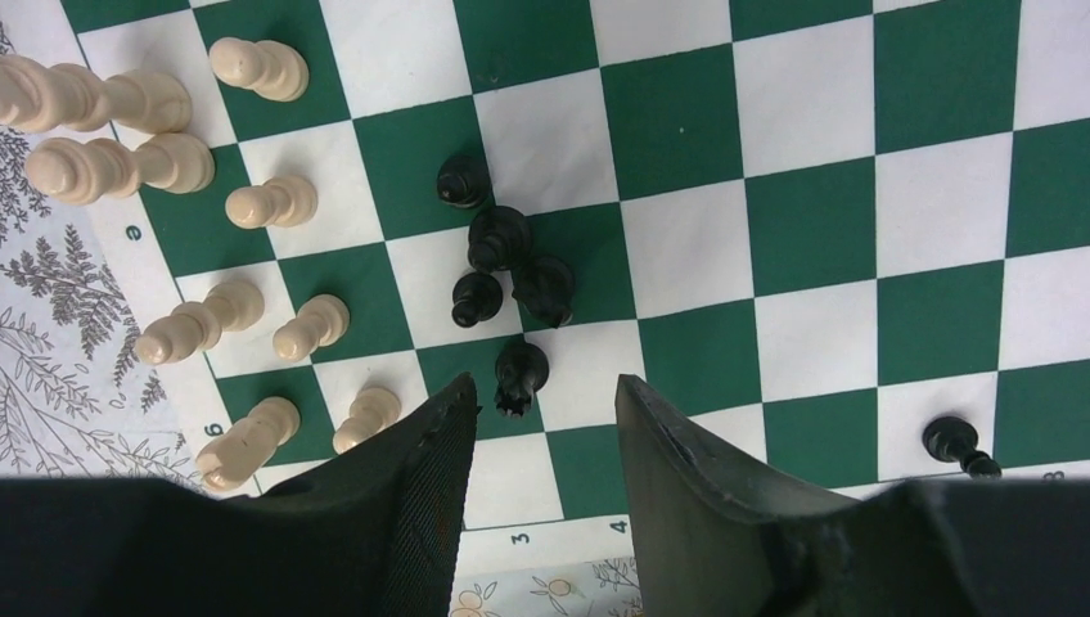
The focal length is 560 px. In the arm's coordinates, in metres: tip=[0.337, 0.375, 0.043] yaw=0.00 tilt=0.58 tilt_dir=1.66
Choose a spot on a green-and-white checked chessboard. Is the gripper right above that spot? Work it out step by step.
Green-and-white checked chessboard: at (792, 167)
Spot straight below the gripper: (554, 341)
Error right in the picture ~ 0.069 m
Error up in the picture ~ 0.054 m
Picture right, in the arm's axes = (cos(yaw), sin(yaw)) = (cos(0.00), sin(0.00)) = (1.000, 0.000)
Picture up, in the arm's axes = (-sin(yaw), cos(yaw)) = (0.000, 1.000)
Move = error right * picture right + error up * picture up = 0.069 * (1.000, 0.000) + 0.054 * (0.000, 1.000) = (0.069, 0.054) m
Target = tip + move = (0.337, 0.375) + (0.069, 0.054) = (0.406, 0.429) m
Length of the move = sqrt(0.069**2 + 0.054**2) = 0.088 m
Lined up (within 0.02 m)? 0.088 >= 0.02, so no
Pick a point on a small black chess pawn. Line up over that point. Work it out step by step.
Small black chess pawn: at (951, 437)
Spot straight below the gripper: (554, 341)
Error right in the picture ~ 0.128 m
Error up in the picture ~ -0.030 m
Picture right, in the arm's axes = (cos(yaw), sin(yaw)) = (cos(0.00), sin(0.00)) = (1.000, 0.000)
Picture up, in the arm's axes = (-sin(yaw), cos(yaw)) = (0.000, 1.000)
Move = error right * picture right + error up * picture up = 0.128 * (1.000, 0.000) + (-0.030) * (0.000, 1.000) = (0.128, -0.030) m
Target = tip + move = (0.337, 0.375) + (0.128, -0.030) = (0.465, 0.345) m
Length of the move = sqrt(0.128**2 + (-0.030)**2) = 0.131 m
Already lined up (within 0.02 m)? 0.131 >= 0.02, so no
